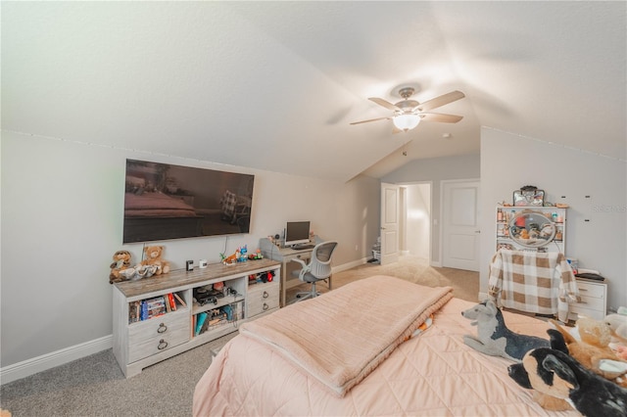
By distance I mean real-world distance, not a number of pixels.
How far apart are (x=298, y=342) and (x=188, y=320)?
5.35 feet

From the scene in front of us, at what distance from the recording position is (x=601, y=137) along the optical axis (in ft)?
7.84

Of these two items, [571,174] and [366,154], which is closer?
[571,174]

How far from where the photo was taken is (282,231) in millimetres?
4152

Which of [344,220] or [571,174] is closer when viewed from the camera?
[571,174]

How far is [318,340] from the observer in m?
1.34

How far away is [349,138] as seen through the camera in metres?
3.68

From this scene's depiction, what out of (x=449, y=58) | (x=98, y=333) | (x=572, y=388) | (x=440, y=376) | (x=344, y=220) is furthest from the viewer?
(x=344, y=220)

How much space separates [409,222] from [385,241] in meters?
1.76

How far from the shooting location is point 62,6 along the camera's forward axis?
4.38ft

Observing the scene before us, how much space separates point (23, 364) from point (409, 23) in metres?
3.84

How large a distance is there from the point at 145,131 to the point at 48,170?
2.72 feet

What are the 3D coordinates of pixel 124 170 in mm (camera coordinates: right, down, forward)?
(-1910, -382, 2494)

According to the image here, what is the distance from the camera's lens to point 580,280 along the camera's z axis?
2809 millimetres

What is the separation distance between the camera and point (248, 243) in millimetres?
3674

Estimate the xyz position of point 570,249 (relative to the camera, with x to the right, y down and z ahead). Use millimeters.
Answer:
(3276, 518, 3137)

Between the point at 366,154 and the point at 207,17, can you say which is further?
the point at 366,154

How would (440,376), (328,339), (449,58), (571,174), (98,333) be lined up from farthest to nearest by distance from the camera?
1. (571,174)
2. (98,333)
3. (449,58)
4. (328,339)
5. (440,376)

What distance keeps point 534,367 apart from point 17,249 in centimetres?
345

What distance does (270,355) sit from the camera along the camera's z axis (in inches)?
48.4

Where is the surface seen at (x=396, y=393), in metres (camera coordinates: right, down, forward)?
(0.34, 0.76, 1.01)

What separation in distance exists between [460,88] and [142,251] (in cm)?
368

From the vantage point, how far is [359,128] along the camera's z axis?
3.47 metres
